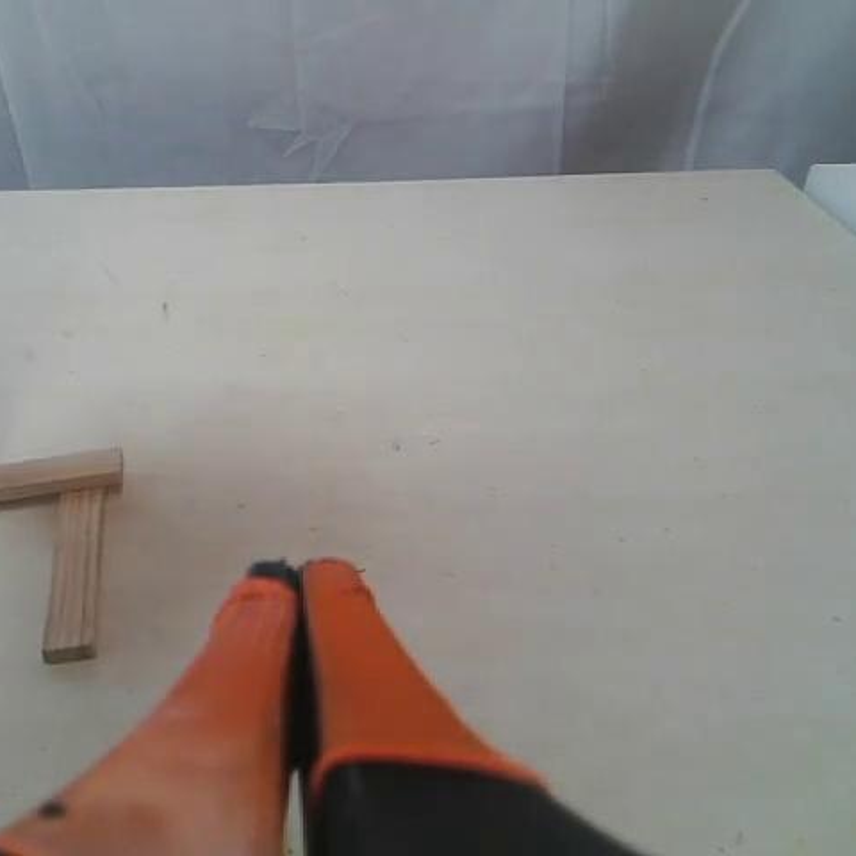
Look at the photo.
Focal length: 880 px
Determine if the end effector, advanced 3 inches along its pointing direction, would still be short of the wooden stick at [77, 571]. -> Yep
Which direction and how far sideways to align the fingertips with the wooden stick at [77, 571]? In inches, please. -> Left: 3.4 inches
